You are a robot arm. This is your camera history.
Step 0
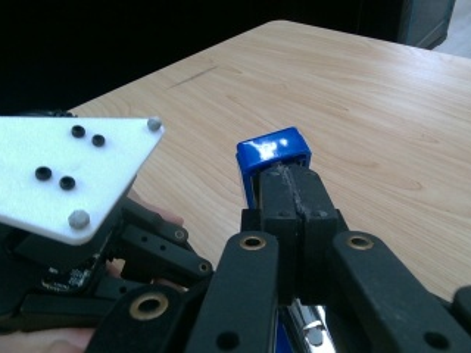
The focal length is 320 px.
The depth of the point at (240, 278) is 0.06 m.
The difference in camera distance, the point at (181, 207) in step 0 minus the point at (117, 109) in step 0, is -0.16 m.
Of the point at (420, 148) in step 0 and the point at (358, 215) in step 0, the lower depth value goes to the point at (358, 215) in step 0.
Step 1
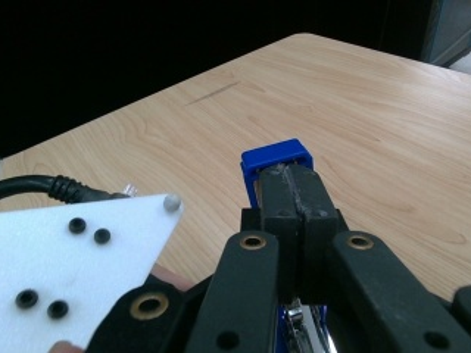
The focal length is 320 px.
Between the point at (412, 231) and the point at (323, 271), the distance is 0.19 m.
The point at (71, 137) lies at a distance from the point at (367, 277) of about 0.44 m.
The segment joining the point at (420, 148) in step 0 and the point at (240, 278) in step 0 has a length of 0.28 m.
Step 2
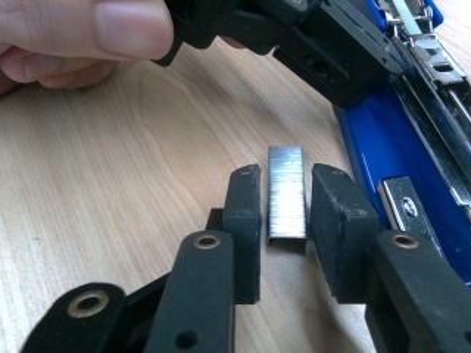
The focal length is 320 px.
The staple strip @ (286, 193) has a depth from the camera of 0.10 m.
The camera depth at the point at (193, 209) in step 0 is 0.28 m.
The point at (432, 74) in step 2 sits 0.10 m from the camera.
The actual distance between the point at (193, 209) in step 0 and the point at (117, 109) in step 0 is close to 0.23 m.
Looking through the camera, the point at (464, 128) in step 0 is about 0.29 m away.
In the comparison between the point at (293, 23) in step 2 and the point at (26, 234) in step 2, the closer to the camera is the point at (293, 23) in step 2.
